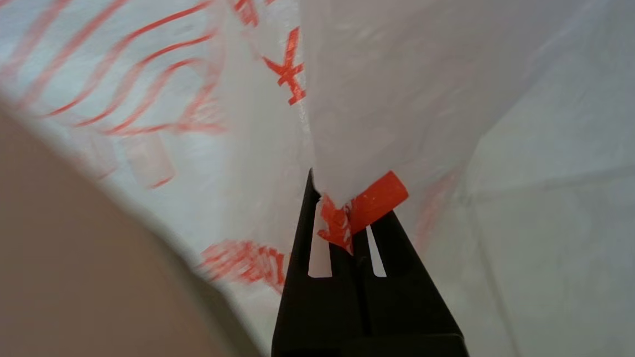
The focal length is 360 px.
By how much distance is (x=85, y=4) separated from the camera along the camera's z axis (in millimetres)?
211

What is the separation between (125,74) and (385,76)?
0.560 ft

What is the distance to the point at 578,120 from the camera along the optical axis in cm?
22.1

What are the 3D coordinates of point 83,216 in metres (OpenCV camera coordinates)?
(-0.228, 0.038, 0.342)

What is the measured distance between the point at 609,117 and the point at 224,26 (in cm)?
24.0

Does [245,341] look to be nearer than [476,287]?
No

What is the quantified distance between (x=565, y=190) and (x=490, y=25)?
125 millimetres

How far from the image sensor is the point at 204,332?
43.7 centimetres

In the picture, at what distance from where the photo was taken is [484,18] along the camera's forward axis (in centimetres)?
19.7

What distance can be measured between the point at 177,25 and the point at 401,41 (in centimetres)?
14.1

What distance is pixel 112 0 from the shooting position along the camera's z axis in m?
0.213

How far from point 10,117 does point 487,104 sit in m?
0.379

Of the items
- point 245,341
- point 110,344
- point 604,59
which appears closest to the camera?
point 604,59

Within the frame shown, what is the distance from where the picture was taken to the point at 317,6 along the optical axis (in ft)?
0.691

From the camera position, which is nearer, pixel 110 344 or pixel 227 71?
pixel 227 71

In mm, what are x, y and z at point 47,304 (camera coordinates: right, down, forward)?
(-238, 112, 306)

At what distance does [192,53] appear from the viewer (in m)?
0.238

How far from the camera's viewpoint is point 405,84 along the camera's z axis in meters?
0.212

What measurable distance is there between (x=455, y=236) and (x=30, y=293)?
0.360 metres

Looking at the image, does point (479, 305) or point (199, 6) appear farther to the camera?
point (479, 305)

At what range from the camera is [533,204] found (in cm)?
25.6

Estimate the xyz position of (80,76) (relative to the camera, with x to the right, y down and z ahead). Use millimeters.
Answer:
(-154, -66, 229)

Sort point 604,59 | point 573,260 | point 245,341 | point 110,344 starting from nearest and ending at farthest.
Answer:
1. point 604,59
2. point 573,260
3. point 110,344
4. point 245,341
